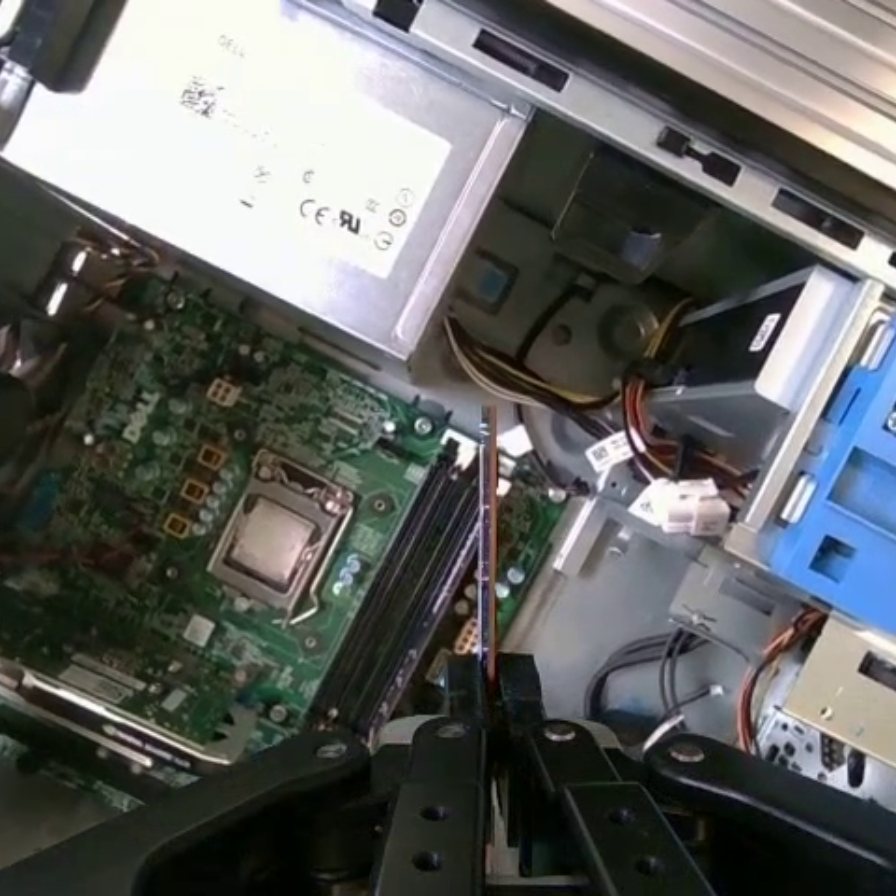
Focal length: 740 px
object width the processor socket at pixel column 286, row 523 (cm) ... 4.9
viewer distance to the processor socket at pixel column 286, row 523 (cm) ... 35.1
